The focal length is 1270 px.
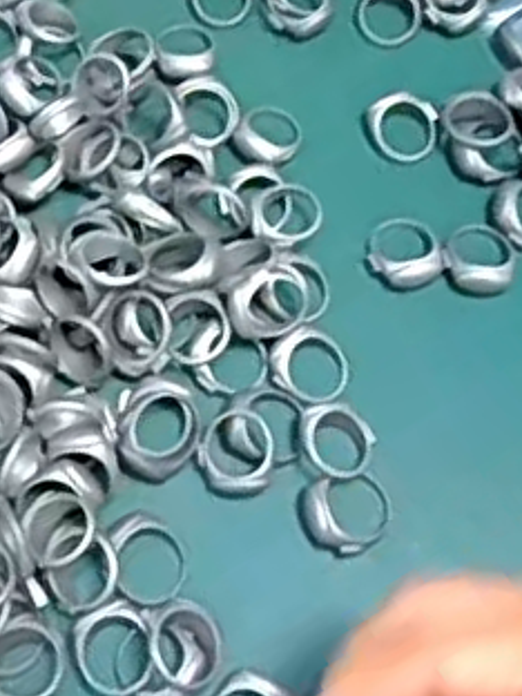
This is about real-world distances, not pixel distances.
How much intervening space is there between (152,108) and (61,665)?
17.7 cm

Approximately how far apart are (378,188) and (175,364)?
0.09 meters

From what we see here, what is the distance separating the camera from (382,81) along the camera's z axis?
1.398ft

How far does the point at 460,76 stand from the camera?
42.6 centimetres

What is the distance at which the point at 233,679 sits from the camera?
0.35m

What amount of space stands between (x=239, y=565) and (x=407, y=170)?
139 millimetres

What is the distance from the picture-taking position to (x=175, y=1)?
16.92 inches

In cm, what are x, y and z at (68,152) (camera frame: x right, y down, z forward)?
(-6.1, -6.2, 39.5)

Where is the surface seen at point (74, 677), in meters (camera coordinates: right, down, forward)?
(-0.049, 0.086, 0.344)

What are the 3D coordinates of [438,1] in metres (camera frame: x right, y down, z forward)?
(0.062, -0.120, 0.435)

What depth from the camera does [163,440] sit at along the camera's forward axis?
373 mm

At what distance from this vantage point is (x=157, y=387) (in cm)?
37.2

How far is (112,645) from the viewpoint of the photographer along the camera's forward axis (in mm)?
347

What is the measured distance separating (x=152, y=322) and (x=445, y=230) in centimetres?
9.8

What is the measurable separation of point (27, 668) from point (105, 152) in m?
0.16

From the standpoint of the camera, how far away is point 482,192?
0.41m

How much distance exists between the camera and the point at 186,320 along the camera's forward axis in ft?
1.25

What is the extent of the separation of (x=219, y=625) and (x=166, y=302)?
0.09 m
